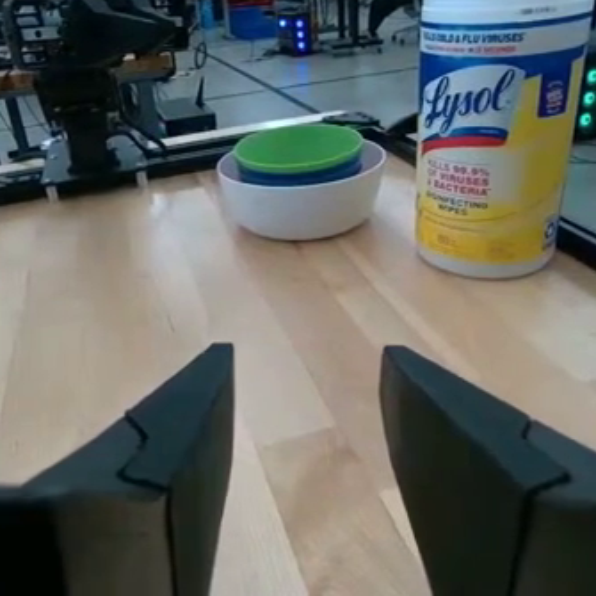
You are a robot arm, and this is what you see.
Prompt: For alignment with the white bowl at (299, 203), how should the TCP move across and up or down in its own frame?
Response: 0.9 inches to the right; 2.5 inches down

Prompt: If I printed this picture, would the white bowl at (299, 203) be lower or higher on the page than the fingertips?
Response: higher

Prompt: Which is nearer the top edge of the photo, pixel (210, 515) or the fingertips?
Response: the fingertips

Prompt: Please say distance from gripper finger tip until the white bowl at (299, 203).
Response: approx. 15.9 inches

